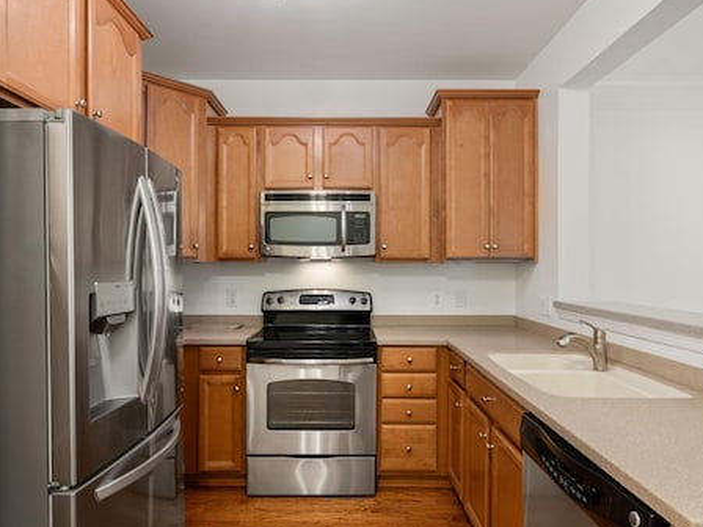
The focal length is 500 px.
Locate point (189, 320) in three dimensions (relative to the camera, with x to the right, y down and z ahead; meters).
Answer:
(-1.12, 0.40, 3.42)

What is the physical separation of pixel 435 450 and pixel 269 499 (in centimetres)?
98

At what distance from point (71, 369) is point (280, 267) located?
216 centimetres

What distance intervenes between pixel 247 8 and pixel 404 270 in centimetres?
186

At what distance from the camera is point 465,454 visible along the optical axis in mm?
2507

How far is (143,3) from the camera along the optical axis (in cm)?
240

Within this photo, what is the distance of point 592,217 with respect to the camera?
313 centimetres

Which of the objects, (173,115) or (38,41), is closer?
(38,41)

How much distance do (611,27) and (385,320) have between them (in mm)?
2094

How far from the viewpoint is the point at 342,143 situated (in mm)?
3168

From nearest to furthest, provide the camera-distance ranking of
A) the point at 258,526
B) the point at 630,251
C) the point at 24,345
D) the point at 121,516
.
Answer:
the point at 24,345
the point at 121,516
the point at 258,526
the point at 630,251

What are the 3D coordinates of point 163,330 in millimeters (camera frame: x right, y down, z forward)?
(-660, 236, 1750)

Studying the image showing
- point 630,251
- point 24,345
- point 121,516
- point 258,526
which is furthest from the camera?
point 630,251

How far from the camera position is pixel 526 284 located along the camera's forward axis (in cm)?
324

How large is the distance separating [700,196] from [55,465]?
3728 millimetres

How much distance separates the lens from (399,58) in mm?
3035

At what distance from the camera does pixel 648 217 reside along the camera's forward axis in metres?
3.19

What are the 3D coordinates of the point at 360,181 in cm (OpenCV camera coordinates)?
(5, -52, 316)

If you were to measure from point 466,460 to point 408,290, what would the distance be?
4.13 ft

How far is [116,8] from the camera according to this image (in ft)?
6.27

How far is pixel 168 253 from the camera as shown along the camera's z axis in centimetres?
183

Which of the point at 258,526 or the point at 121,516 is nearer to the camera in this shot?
the point at 121,516
